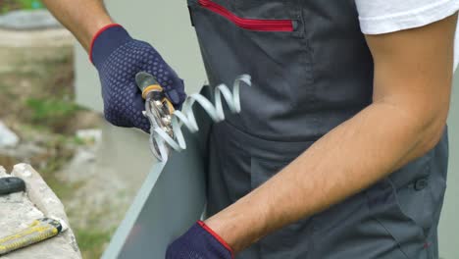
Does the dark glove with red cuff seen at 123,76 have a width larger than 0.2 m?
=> nope
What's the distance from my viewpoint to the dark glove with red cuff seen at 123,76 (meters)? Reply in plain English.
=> The dark glove with red cuff seen at 123,76 sits about 1.64 m away.
